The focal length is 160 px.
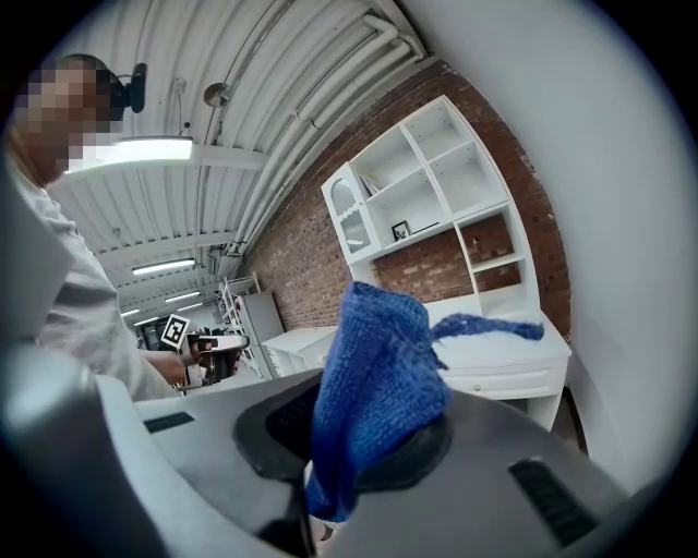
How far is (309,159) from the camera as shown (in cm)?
152.2

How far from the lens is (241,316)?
2389mm

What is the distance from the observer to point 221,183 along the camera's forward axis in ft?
5.304

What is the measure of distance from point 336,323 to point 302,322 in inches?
27.38

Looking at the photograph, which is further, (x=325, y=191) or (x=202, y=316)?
(x=202, y=316)

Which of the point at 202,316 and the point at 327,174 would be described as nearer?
the point at 327,174

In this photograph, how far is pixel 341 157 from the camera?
52.64 inches

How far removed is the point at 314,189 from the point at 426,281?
1478 mm

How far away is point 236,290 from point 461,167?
3759mm

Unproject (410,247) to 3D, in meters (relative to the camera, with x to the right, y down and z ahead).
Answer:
(0.452, -0.267, 1.146)

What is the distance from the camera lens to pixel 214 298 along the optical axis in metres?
3.867

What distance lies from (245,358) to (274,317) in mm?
1404

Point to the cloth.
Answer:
(376, 381)

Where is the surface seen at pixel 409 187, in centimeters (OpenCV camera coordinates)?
(37.6, -59.8, 90.1)

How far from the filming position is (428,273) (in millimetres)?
1100

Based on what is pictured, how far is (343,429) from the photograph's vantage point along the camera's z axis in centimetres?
6.0

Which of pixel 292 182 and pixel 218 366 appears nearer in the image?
pixel 218 366

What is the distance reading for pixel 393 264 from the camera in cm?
126.5
